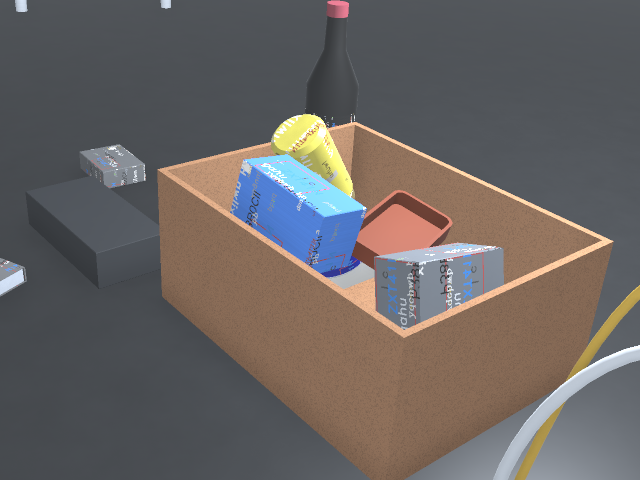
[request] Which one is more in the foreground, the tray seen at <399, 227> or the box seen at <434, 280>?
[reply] The box is closest.
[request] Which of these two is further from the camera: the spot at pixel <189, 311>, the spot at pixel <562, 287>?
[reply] The spot at pixel <189, 311> sits farther back.
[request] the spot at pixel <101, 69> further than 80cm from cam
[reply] yes
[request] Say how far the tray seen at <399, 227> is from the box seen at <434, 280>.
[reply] Best guess: 15.5cm.
